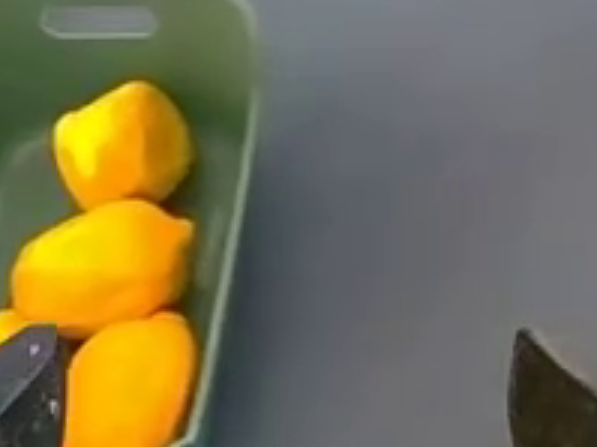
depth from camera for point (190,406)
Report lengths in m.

Depth: 0.311 m.

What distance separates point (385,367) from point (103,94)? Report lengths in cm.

It's about 16.0 cm.

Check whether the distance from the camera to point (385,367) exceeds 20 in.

No.

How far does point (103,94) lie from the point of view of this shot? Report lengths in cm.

Approximately 39.8 cm.

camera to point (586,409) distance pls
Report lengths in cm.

Somewhere near 9.0 cm.

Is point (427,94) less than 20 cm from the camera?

No.

